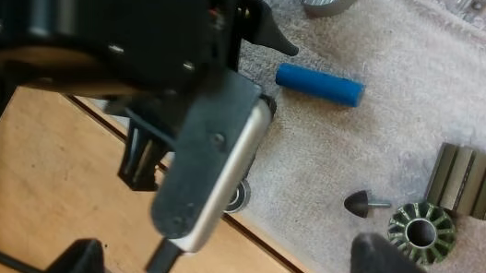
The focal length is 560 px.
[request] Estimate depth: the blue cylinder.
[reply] About 41.2 cm.
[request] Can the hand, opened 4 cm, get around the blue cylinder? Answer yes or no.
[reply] Yes.
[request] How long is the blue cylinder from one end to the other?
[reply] About 6.6 cm.
